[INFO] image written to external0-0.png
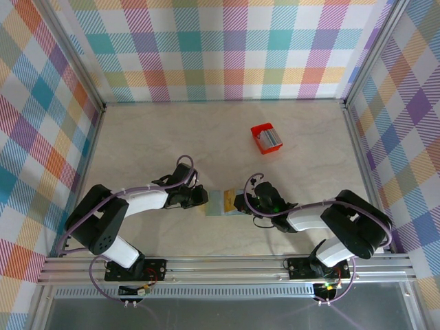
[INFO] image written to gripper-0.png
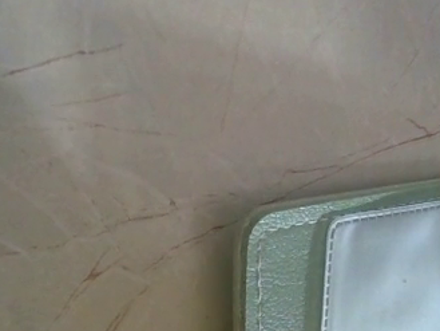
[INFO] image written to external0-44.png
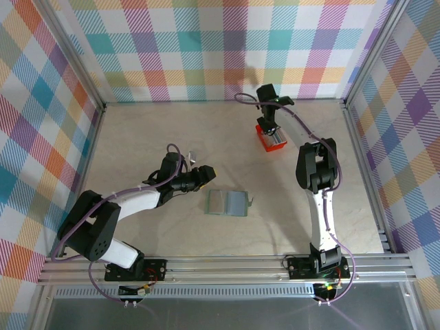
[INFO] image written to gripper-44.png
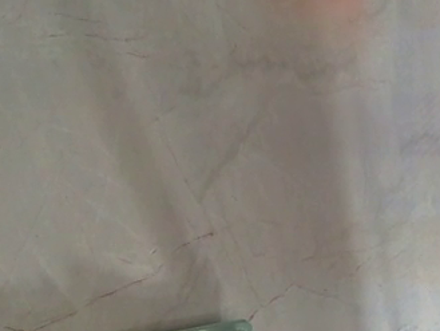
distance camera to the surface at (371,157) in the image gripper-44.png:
39.4 cm
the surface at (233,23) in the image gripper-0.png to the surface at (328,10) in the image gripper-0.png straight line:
2.0 cm
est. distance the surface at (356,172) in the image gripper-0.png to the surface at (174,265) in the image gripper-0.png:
4.2 cm
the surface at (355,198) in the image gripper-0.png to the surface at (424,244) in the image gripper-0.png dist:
2.6 cm
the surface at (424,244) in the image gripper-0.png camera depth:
11.5 cm
